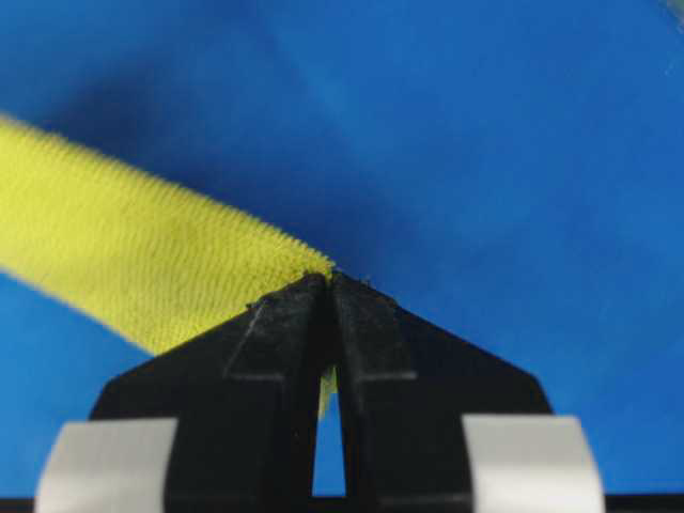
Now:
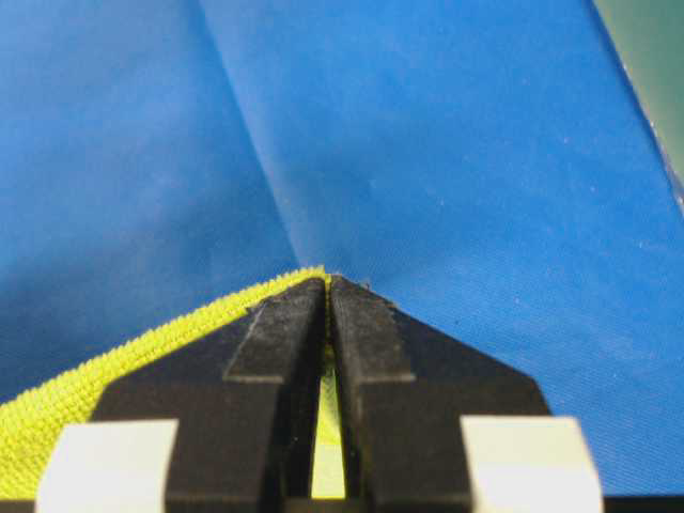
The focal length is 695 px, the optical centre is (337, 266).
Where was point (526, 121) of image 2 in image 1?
out of view
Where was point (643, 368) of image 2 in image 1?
out of view
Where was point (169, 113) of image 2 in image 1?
out of view
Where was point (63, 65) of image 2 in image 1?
out of view
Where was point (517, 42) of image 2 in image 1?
out of view
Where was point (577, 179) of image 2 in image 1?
out of view
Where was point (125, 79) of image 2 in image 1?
out of view
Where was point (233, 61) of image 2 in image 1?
out of view
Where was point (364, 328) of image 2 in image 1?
on the gripper
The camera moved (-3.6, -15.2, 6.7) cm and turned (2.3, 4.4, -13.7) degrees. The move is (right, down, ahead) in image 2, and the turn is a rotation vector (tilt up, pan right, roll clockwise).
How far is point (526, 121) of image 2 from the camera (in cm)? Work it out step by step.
Match in image 1: out of view, so can't triangulate
Depth ≈ 31.2 cm
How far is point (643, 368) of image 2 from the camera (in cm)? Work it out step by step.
Match in image 1: out of view, so can't triangulate
Depth ≈ 28.8 cm
